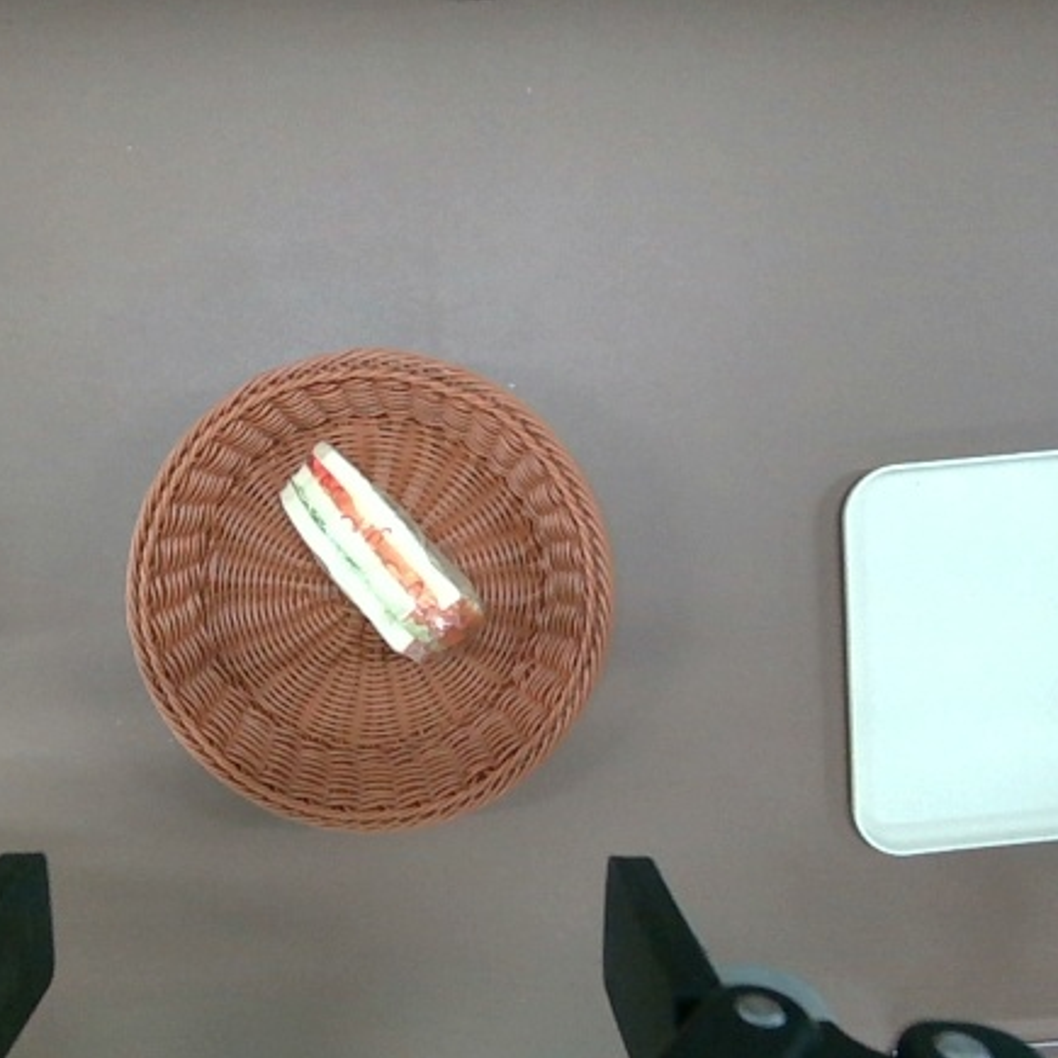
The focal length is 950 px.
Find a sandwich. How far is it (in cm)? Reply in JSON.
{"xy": [378, 548], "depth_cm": 52.0}
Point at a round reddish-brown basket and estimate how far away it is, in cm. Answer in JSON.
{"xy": [227, 677], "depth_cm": 61.4}
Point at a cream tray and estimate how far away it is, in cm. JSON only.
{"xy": [1032, 653], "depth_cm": 62.8}
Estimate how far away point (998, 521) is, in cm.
61.7
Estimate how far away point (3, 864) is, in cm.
14.1
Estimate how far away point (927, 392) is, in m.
0.610
